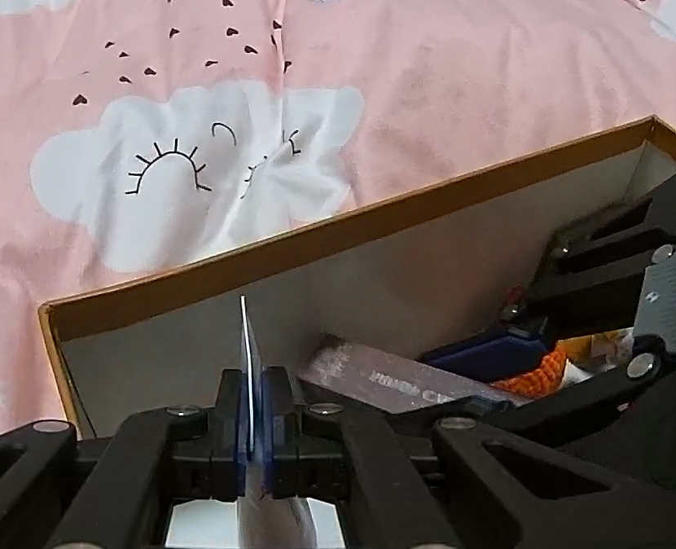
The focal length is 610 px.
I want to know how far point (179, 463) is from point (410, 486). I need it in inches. approx 1.6 in
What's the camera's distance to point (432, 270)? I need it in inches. 9.8 in, roughly.
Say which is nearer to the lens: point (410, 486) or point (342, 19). It looks like point (410, 486) is nearer.
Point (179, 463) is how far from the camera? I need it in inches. 3.9 in.
